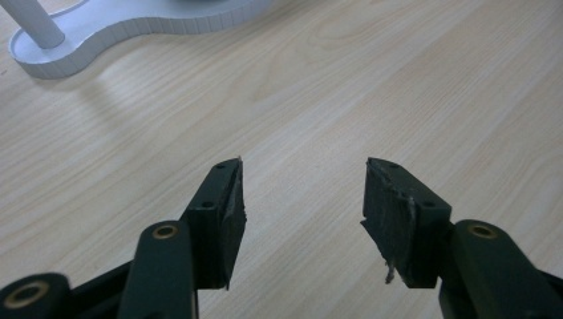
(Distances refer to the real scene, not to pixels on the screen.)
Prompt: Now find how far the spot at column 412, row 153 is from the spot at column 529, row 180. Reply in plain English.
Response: Roughly 7.6 cm in a straight line.

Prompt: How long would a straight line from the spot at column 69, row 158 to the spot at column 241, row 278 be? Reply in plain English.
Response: Best guess: 13.5 cm.

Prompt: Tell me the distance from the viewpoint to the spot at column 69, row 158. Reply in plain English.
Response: Roughly 18.4 cm from the viewpoint.

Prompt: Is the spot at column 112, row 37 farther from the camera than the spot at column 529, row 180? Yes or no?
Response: Yes

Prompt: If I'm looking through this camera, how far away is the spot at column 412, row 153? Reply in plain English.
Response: The camera is 19.2 cm from the spot at column 412, row 153.

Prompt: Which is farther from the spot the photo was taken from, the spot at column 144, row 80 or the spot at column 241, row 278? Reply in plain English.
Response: That would be the spot at column 144, row 80.

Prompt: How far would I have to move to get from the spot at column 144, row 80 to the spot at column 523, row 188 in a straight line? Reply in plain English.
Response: Roughly 27.3 cm.

